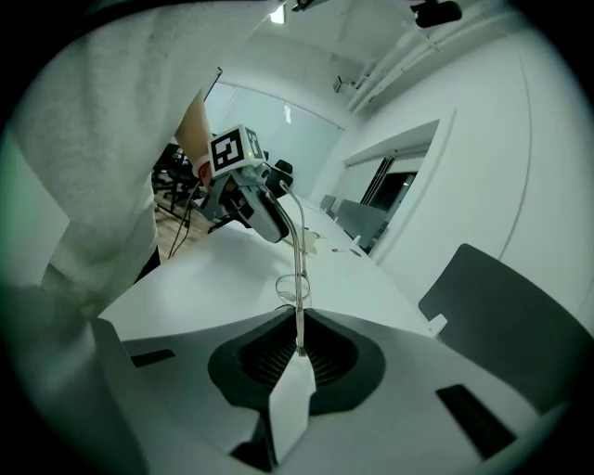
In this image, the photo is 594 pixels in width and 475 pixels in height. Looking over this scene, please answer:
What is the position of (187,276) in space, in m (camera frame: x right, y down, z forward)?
(-0.139, 0.047, 0.143)

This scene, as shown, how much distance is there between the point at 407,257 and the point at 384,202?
2.918 feet

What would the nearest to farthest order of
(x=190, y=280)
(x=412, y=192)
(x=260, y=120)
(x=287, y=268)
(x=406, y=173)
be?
(x=190, y=280), (x=287, y=268), (x=412, y=192), (x=406, y=173), (x=260, y=120)

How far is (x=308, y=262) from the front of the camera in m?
0.337

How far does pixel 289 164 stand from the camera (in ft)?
8.084

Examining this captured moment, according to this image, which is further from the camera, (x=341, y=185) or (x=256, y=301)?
(x=341, y=185)

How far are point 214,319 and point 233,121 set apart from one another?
3.494m

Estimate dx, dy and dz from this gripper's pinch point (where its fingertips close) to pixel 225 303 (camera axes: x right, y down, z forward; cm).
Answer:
(-7.9, 2.1, 3.6)

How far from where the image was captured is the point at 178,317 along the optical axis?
9.9cm

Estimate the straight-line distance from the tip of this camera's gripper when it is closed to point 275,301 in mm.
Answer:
87

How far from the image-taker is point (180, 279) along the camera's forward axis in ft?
0.441

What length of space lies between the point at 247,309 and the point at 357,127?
335.5 cm

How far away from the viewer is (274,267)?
0.253 metres

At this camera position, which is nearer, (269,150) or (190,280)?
(190,280)

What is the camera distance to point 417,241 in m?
0.540

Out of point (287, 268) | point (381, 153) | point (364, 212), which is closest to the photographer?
point (287, 268)

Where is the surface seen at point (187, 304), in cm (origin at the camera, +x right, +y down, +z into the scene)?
(-11.8, 6.8, 11.5)

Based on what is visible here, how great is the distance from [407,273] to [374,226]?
12.42 inches

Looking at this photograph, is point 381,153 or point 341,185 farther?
point 341,185

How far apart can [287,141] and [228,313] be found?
300.6cm

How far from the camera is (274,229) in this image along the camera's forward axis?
228 mm

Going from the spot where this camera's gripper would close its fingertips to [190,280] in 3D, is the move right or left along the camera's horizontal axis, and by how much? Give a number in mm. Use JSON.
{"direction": "left", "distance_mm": 126}

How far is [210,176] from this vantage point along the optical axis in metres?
0.198

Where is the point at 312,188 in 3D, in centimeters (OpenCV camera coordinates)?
(24.8, -101.1, 271.9)

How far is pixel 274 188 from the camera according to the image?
248.0 cm

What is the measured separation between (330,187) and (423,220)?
7.744ft

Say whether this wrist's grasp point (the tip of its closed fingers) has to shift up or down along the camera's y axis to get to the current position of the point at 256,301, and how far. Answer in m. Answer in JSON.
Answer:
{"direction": "down", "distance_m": 0.027}
